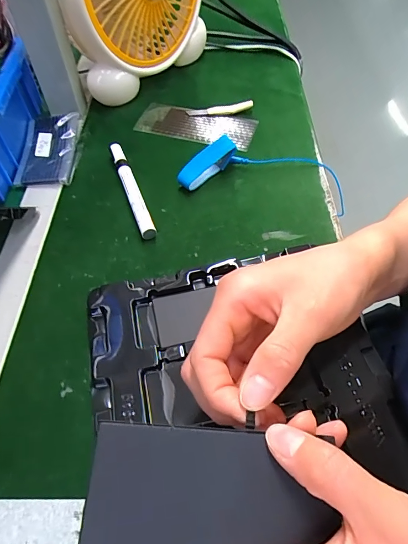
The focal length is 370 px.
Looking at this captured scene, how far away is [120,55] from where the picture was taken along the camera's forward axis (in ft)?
1.47

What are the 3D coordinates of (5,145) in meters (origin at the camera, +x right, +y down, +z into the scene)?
(-0.216, -0.137, 0.400)

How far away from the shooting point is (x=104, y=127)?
0.46 metres

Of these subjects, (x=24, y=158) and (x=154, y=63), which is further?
(x=154, y=63)

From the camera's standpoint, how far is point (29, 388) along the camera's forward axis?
0.29 metres

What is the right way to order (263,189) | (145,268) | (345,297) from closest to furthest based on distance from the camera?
1. (345,297)
2. (145,268)
3. (263,189)

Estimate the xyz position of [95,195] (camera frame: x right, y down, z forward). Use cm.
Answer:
(-11.9, -8.3, 40.3)

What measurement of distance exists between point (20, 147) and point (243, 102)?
27.9cm

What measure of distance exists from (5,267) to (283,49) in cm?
51.7

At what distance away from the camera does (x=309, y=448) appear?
0.512 feet

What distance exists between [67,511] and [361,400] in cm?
21.5

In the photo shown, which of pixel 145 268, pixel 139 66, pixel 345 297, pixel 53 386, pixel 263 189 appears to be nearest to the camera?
pixel 345 297

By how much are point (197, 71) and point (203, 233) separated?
12.23 inches

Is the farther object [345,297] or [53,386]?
[53,386]

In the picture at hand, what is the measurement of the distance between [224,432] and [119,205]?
0.29 metres

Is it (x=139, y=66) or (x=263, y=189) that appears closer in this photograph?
(x=263, y=189)

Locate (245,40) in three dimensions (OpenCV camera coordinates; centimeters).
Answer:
(6.4, -36.2, 57.7)

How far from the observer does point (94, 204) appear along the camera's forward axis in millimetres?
399

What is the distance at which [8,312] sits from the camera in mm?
330

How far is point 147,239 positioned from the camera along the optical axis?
37.1cm

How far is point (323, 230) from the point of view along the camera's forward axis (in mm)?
374

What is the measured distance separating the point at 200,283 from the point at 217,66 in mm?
379

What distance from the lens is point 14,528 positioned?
9.32 inches
